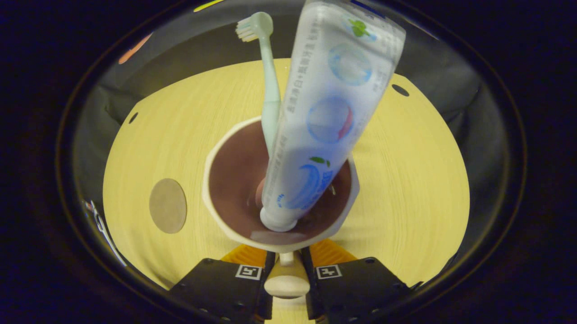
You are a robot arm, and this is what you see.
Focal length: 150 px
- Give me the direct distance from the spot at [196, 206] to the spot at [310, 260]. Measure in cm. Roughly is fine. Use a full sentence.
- The spot at [196, 206] and the spot at [310, 260] are 16 centimeters apart.
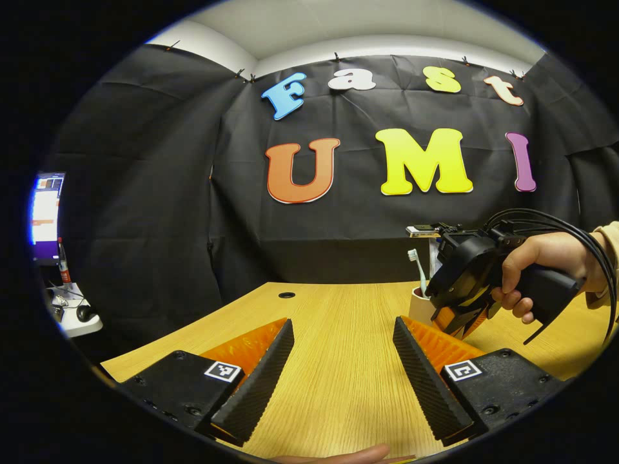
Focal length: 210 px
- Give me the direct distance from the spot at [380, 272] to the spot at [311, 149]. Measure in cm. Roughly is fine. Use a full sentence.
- The spot at [380, 272] and the spot at [311, 149] are 58 centimeters apart.
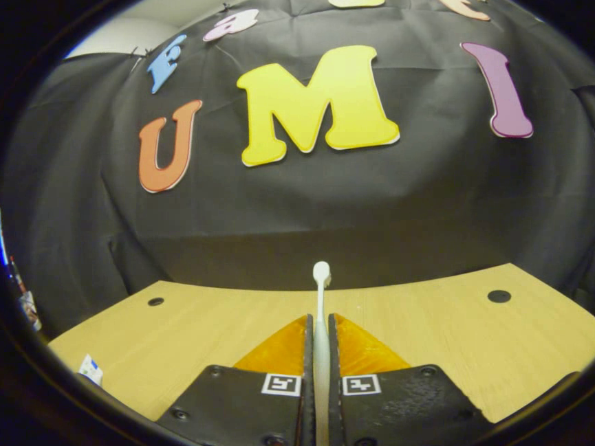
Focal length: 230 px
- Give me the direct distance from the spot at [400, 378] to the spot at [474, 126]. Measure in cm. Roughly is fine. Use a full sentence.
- The spot at [400, 378] and the spot at [474, 126] are 51 centimeters apart.
